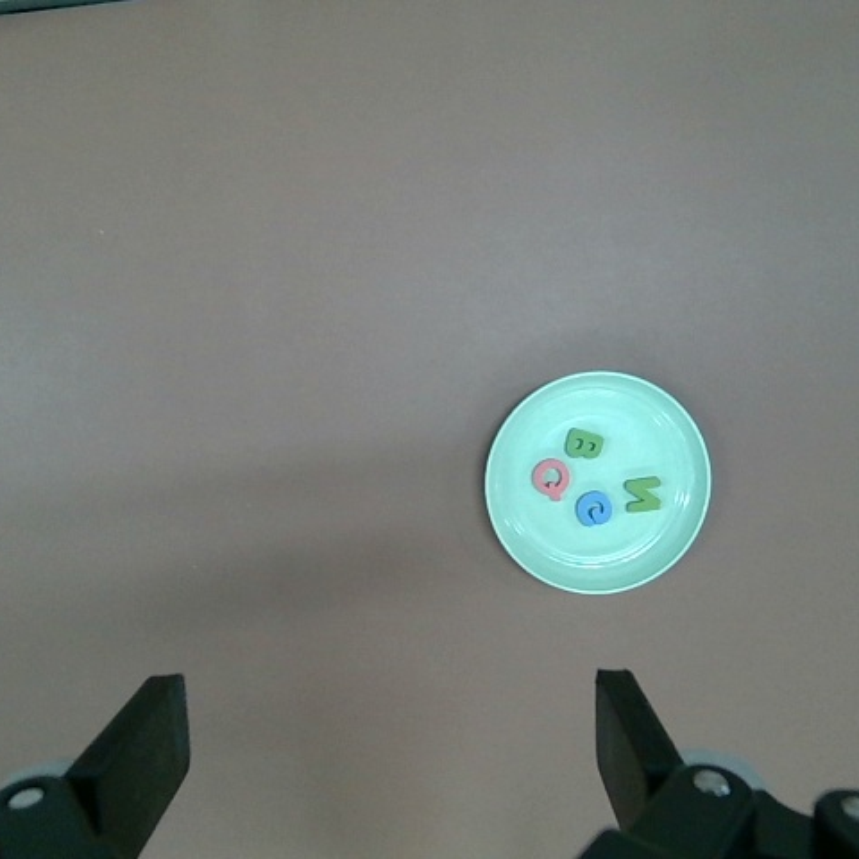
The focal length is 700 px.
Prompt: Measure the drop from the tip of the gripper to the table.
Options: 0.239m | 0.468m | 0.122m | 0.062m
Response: 0.468m

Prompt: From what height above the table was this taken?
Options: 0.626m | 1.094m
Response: 0.626m

